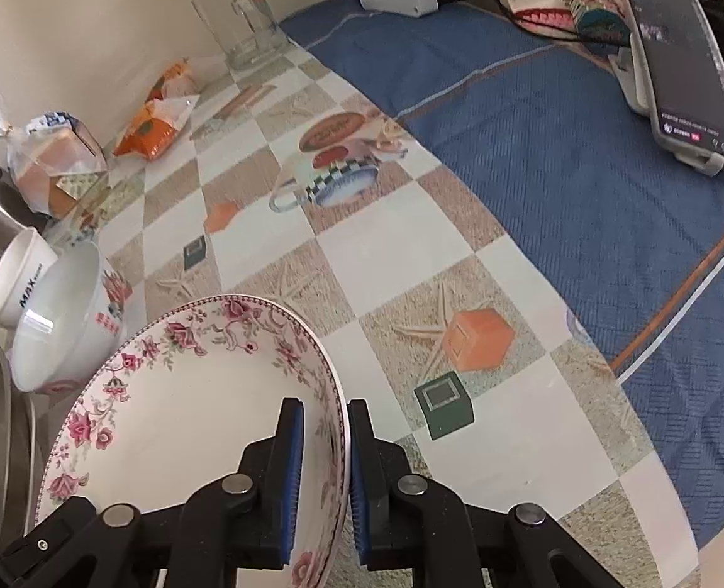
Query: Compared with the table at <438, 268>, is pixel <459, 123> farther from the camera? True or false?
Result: True
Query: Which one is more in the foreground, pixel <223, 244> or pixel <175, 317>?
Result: pixel <175, 317>
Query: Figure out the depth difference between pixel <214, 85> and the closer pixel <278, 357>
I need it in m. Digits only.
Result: 0.260
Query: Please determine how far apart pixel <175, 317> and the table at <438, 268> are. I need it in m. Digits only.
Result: 0.134
